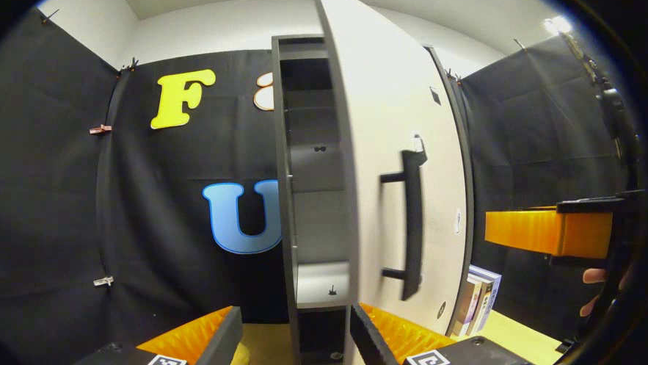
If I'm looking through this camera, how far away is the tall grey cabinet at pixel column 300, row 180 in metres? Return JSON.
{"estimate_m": 0.696}

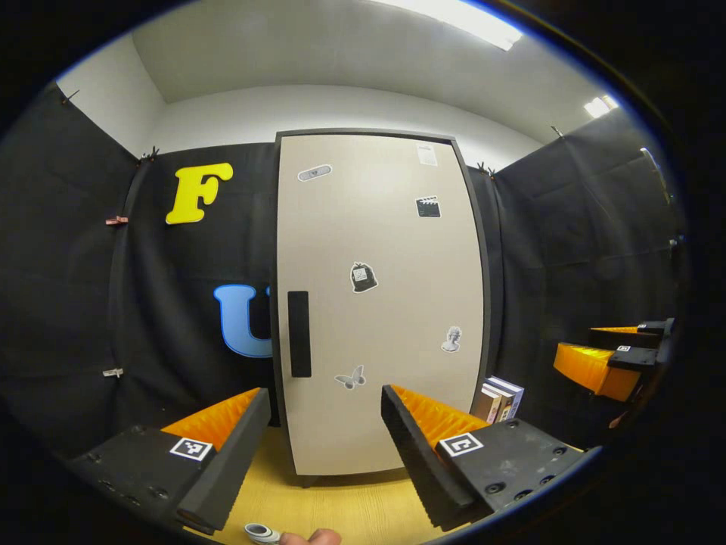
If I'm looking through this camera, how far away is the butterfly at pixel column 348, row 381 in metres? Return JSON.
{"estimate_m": 0.372}

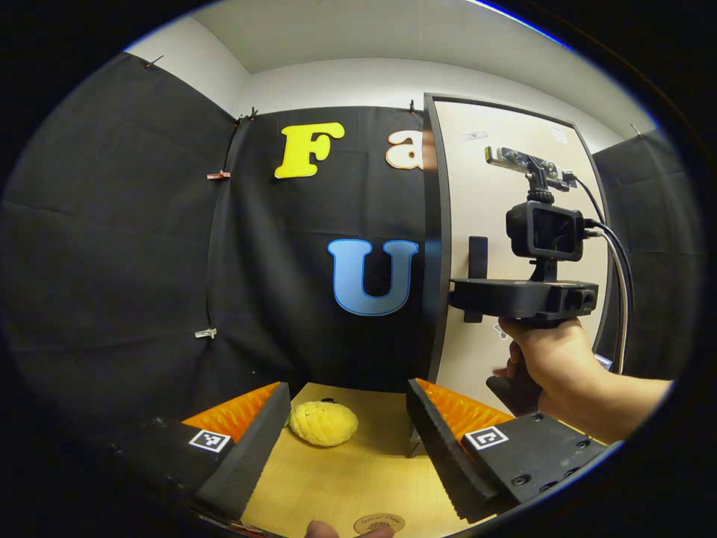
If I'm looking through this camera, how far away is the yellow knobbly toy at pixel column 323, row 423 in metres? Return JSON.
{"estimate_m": 0.479}

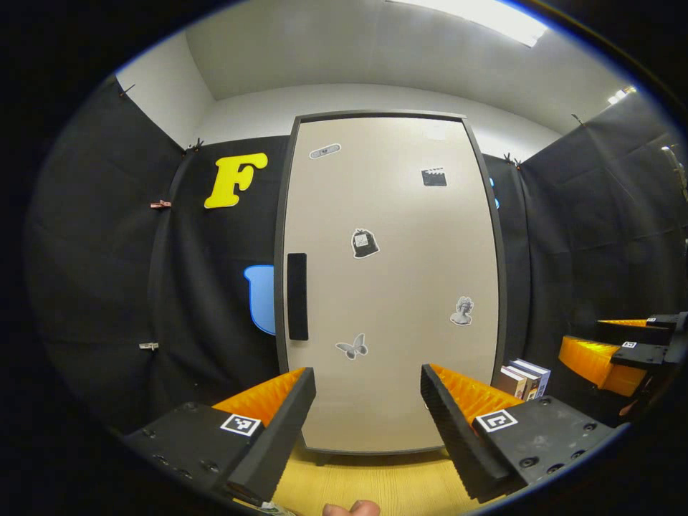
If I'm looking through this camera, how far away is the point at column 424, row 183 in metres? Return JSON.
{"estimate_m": 0.366}

